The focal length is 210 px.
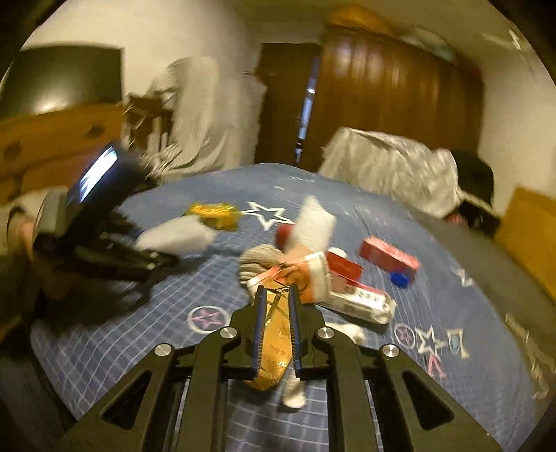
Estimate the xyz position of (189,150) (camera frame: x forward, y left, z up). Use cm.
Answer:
(125.8, 58.1, 58.0)

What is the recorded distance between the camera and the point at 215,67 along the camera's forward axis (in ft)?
4.018

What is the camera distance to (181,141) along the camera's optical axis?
1.235 m

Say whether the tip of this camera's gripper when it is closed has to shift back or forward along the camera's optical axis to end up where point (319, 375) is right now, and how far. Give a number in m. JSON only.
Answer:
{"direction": "back", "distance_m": 0.064}

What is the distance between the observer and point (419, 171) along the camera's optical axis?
132.0 centimetres

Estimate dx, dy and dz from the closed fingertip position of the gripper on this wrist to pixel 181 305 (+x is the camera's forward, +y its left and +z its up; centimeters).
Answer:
(5.0, 9.0, -2.7)

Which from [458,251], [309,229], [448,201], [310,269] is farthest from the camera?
[448,201]

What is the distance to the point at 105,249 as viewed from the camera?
0.454ft

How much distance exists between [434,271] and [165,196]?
0.642m

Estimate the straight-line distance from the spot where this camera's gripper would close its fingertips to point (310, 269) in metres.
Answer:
0.070

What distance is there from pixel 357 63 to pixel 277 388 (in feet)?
8.193

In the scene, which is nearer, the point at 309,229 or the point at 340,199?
the point at 309,229

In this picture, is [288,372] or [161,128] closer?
[288,372]

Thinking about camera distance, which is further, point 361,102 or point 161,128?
point 361,102

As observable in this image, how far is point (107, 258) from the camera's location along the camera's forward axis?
136 millimetres

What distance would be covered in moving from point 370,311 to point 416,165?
1627 mm

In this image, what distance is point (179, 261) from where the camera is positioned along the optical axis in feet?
0.788

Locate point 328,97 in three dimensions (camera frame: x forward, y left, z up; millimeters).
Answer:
(1763, -518, 1399)

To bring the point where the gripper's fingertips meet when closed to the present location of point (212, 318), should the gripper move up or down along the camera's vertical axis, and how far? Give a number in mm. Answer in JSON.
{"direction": "down", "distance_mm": 36}

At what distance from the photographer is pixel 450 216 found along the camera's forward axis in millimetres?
1173

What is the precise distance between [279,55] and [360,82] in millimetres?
1224

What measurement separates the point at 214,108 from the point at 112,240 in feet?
5.133

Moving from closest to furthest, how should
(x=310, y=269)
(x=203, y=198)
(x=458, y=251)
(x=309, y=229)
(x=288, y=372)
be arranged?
(x=288, y=372) < (x=310, y=269) < (x=309, y=229) < (x=203, y=198) < (x=458, y=251)

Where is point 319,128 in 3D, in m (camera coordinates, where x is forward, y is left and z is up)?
(1.901, -0.421, 1.077)

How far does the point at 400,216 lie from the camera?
0.796m

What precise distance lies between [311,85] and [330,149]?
1.199m

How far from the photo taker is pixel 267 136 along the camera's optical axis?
244.3 cm
